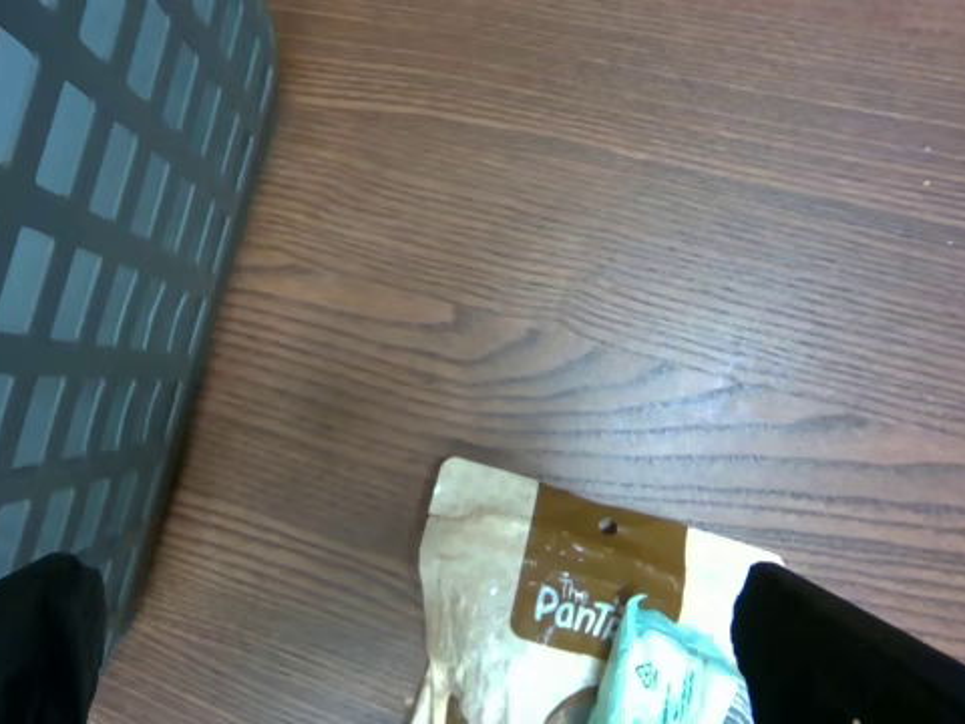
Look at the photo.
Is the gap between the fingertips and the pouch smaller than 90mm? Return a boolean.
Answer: false
